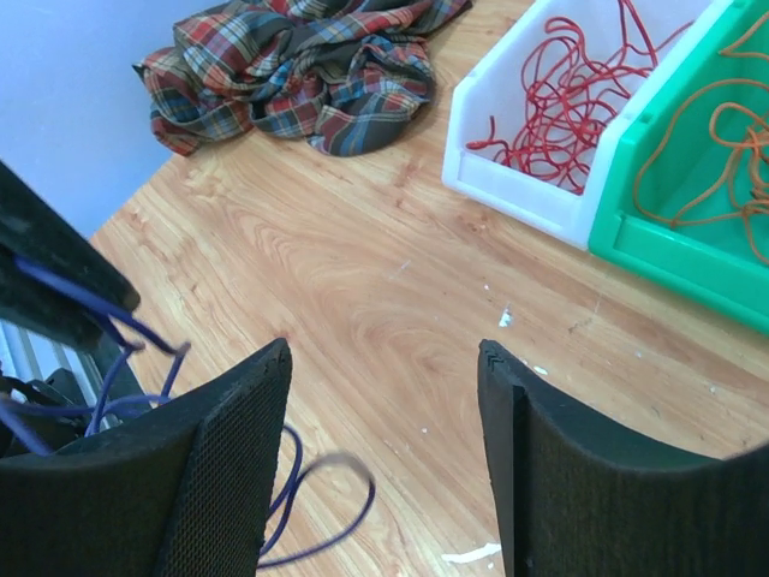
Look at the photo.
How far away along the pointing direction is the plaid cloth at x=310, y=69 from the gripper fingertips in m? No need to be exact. 0.39
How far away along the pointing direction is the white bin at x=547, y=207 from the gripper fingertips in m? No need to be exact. 0.16
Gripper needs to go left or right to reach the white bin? right
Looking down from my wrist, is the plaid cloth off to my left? Yes.
